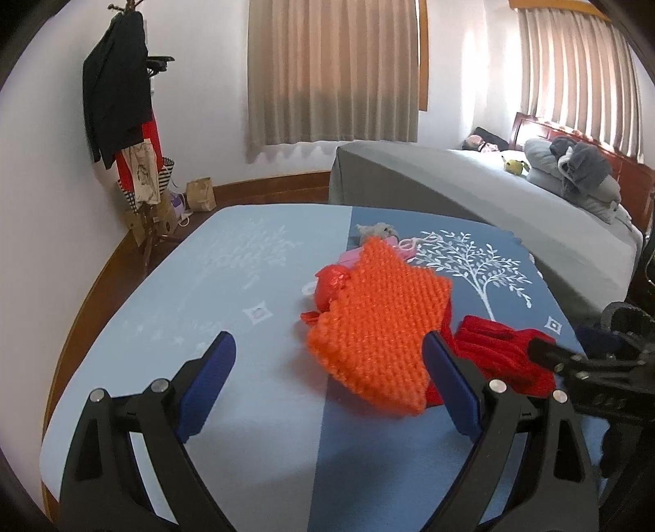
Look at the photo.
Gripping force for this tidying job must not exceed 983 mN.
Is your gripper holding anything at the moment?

No, it looks empty.

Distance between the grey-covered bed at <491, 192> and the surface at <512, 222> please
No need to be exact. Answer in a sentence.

In the real scene, the grey-covered bed at <491, 192> and the surface at <512, 222> are separated by 26 cm, point to point.

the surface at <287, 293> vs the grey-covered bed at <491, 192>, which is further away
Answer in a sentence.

When the surface at <287, 293> and the grey-covered bed at <491, 192> are compared by camera distance, the farther is the grey-covered bed at <491, 192>.

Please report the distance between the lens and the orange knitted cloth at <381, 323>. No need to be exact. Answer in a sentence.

The orange knitted cloth at <381, 323> appears at a camera distance of 18 cm.

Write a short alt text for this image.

A robot's grippers reach toward a pile of orange and red items on a blue-covered table in a bedroom.

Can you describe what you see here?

A table with a blue tree-patterned cover holds a heap of orange, red and pink soft items, with black gripper jaws in front and a bed, curtained windows and a coat stand behind.

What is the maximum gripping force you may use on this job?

983 mN

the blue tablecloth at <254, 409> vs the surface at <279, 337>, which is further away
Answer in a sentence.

From the camera's viewpoint, the farther of the blue tablecloth at <254, 409> and the surface at <279, 337> is the surface at <279, 337>.

